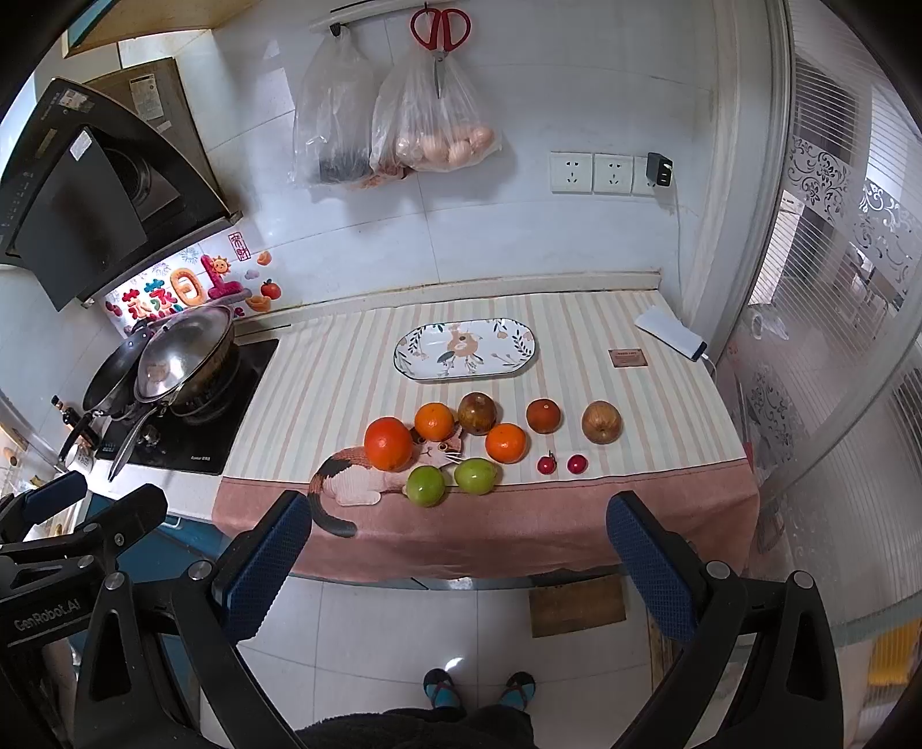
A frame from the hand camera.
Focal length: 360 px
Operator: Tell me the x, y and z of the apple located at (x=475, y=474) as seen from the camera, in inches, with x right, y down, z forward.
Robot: 1.0, 4.6, 19.6
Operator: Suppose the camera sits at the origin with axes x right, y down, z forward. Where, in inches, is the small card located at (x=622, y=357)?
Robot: 12.9, -2.7, 25.9
